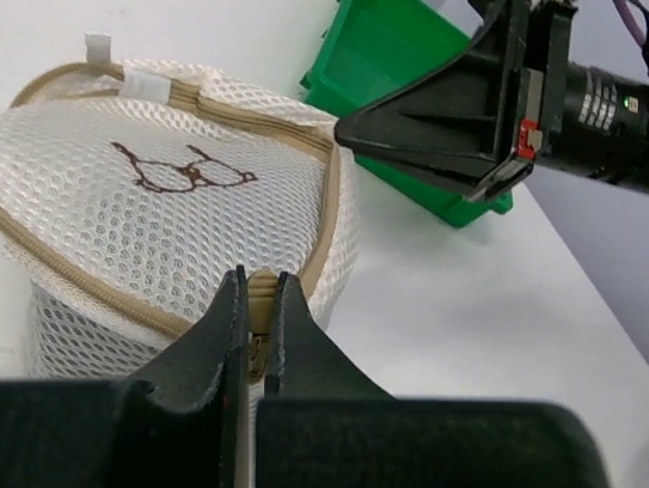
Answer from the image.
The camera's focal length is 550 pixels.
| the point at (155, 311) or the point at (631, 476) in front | point at (155, 311) |
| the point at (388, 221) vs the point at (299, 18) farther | point at (299, 18) |
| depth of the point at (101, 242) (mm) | 168 |
